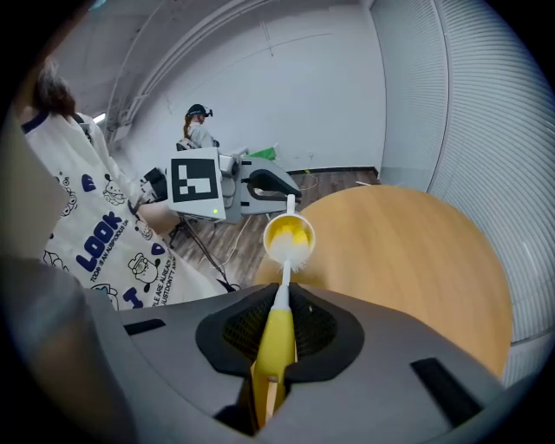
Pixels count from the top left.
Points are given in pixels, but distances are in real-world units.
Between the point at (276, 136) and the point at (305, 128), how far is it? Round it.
0.5 m.

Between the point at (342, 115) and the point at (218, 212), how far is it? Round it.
2.1 m.

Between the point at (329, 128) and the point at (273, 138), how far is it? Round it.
0.9 m.

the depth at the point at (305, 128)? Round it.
1.7 m.

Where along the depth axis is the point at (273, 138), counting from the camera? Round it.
2.0 m.

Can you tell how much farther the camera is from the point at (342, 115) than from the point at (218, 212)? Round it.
1.3 m.

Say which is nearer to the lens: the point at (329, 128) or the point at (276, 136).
The point at (329, 128).

